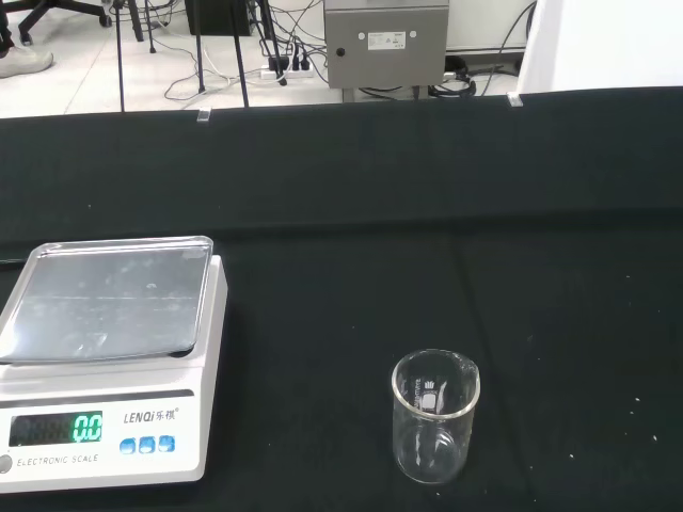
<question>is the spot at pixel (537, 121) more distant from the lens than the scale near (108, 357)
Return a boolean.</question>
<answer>true</answer>
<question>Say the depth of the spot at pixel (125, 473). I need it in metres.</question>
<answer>About 0.512 m.</answer>
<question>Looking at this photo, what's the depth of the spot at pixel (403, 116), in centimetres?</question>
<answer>Maybe 101.8 cm.</answer>
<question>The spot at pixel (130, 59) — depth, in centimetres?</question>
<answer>Looks like 252.6 cm.</answer>
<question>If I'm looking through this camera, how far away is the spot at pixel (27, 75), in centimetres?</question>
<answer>243.0 cm from the camera.</answer>
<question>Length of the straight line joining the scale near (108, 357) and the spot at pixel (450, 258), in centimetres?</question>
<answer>roughly 39.4 cm</answer>
